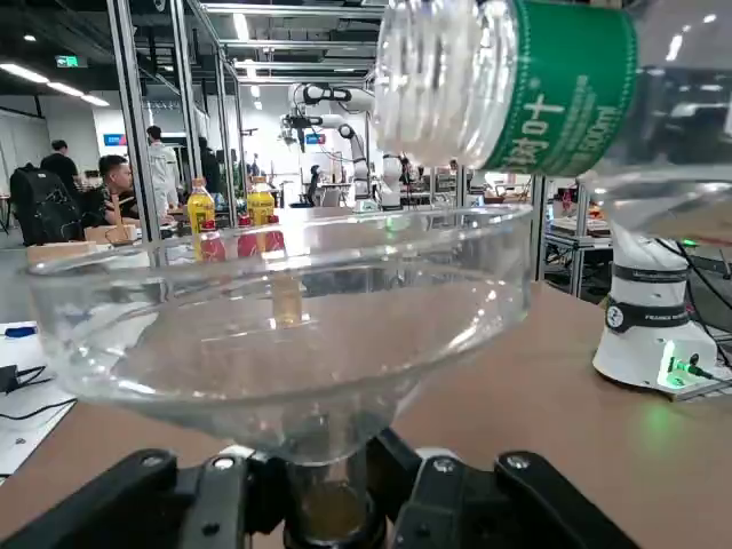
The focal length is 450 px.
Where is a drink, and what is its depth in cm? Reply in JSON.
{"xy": [609, 97], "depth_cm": 15.0}
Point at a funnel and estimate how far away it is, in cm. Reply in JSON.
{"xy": [283, 340], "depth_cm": 9.5}
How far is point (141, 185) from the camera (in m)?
1.257
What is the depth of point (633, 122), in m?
0.151
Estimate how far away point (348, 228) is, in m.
0.225
